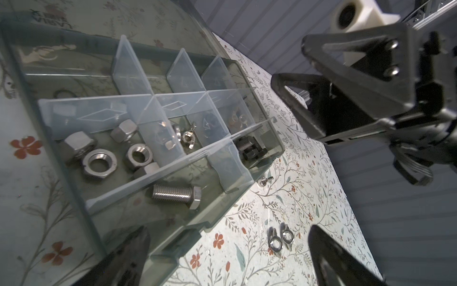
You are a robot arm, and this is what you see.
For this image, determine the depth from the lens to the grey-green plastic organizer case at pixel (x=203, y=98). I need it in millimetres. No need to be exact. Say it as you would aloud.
two hundred eight millimetres
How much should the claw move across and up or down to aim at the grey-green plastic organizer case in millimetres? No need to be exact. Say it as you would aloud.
left by thirty-two millimetres, up by forty-two millimetres
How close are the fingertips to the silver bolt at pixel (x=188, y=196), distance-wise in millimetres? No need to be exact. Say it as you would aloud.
eighty-nine millimetres
